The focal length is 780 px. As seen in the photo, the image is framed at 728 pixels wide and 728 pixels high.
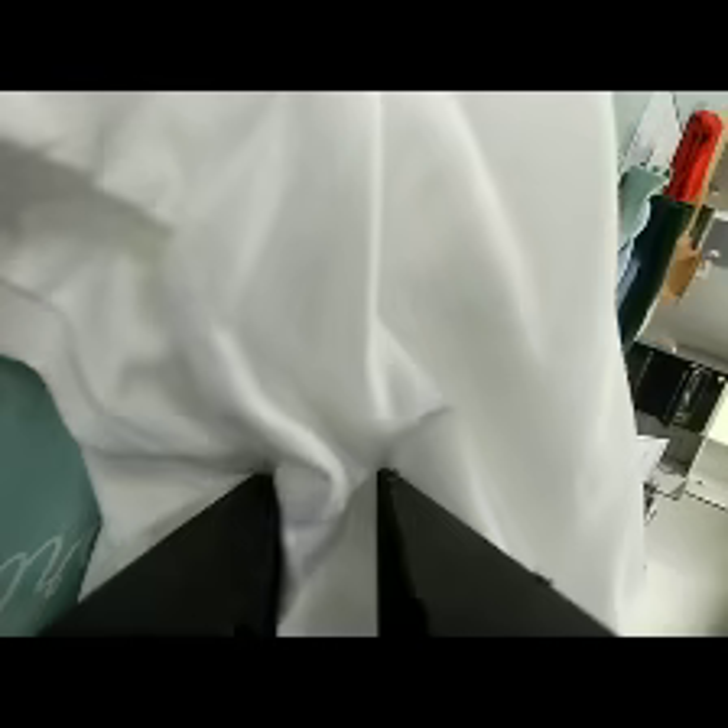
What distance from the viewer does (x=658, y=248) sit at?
0.843 meters

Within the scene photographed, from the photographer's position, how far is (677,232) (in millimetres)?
828

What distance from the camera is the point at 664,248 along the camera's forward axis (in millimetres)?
844
